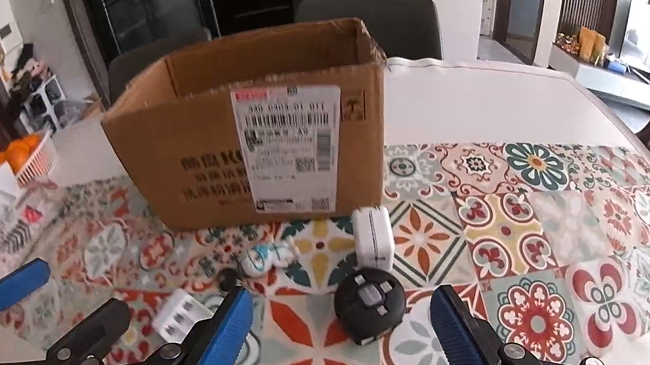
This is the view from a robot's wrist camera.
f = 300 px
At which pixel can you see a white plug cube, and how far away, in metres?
(373, 239), 0.225m
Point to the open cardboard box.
(258, 148)
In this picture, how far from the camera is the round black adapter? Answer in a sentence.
From the viewpoint of this photo, the round black adapter is 0.208m away.
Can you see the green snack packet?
nope
